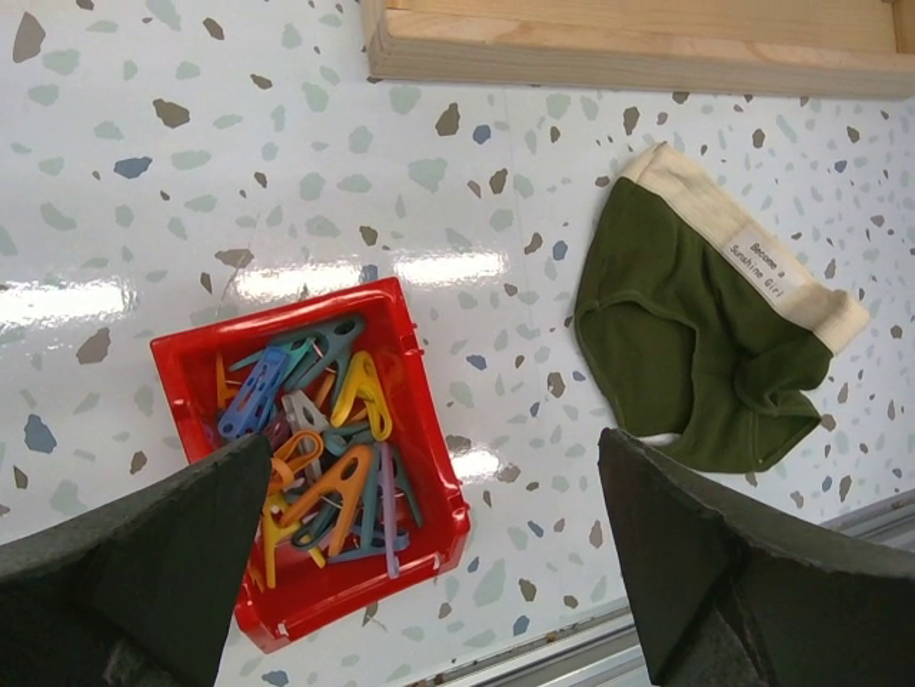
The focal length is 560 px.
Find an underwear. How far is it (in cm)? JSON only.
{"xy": [706, 329], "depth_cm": 44.9}
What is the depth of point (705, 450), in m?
0.443
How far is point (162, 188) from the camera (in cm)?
31.8
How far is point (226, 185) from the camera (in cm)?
33.1
